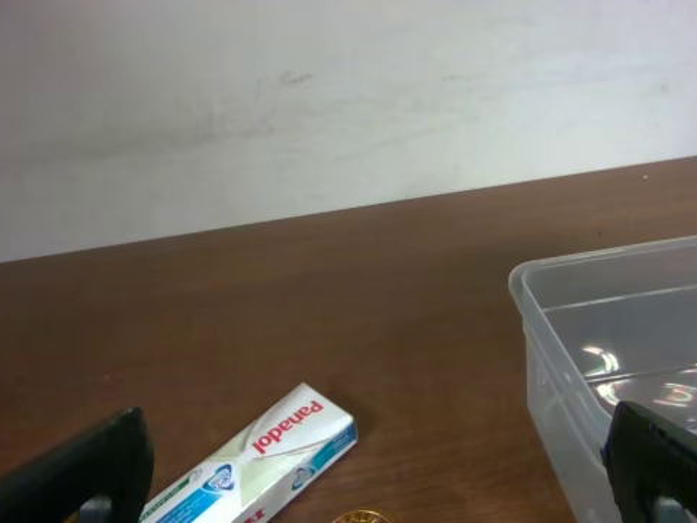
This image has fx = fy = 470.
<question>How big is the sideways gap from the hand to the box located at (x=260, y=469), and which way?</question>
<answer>left by 67 mm</answer>
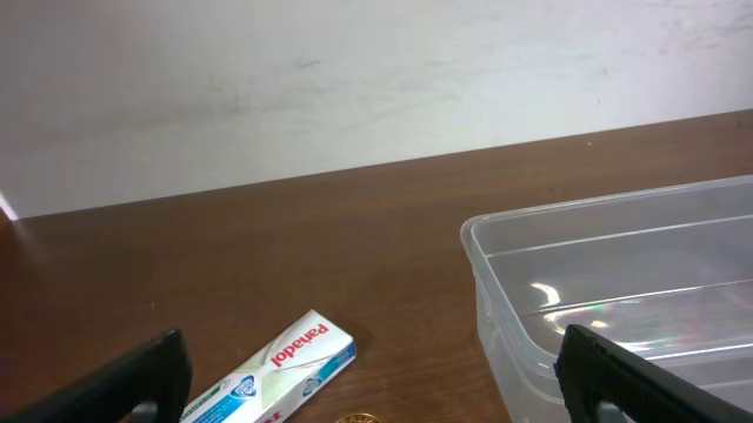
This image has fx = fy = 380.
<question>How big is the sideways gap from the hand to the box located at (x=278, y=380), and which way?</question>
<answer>left by 67 mm</answer>
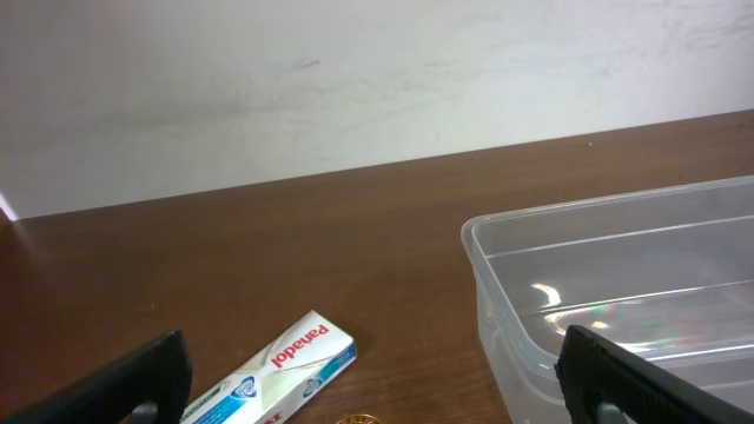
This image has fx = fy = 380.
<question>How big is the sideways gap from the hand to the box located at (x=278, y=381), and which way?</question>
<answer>left by 67 mm</answer>
